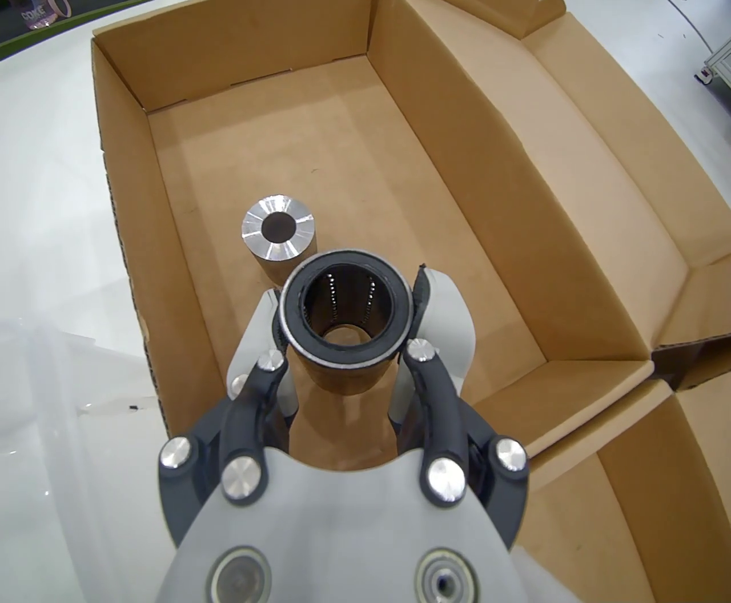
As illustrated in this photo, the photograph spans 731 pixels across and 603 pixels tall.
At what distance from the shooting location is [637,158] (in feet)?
0.772

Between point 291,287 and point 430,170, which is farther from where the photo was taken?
point 430,170

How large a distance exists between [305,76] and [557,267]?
0.825 feet

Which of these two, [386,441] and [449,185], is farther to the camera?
[449,185]

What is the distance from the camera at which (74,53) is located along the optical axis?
0.236 metres

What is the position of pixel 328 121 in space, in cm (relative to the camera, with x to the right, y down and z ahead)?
(-2.3, -13.8, 22.2)

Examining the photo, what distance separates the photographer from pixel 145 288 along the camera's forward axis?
12.3cm

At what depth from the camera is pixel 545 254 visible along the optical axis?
155 millimetres

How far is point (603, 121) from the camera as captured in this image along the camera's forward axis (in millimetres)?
249

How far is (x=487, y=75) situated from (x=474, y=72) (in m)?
0.017

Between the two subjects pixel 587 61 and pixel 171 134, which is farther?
pixel 587 61

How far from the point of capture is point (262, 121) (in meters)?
0.219

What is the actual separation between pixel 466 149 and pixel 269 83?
0.177 metres

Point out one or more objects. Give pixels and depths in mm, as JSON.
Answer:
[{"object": "sleeve", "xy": [278, 228], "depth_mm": 142}]

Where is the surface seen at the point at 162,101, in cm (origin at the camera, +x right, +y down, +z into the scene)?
(-15.6, -15.2, 21.1)

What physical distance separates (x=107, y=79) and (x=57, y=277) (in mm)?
138

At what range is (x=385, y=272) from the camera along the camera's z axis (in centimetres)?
11.5

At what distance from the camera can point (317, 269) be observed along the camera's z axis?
115 millimetres
